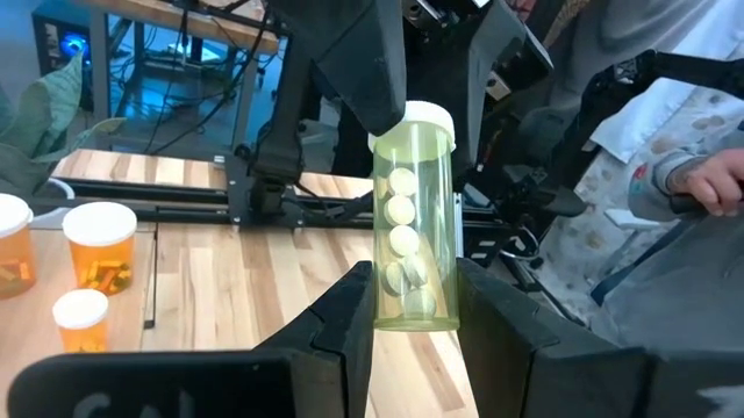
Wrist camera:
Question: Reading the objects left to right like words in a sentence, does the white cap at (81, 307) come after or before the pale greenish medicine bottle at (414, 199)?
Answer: Before

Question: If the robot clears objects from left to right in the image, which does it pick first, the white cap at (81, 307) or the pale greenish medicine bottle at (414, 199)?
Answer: The white cap

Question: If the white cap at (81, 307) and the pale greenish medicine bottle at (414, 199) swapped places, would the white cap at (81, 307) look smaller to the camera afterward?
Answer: No

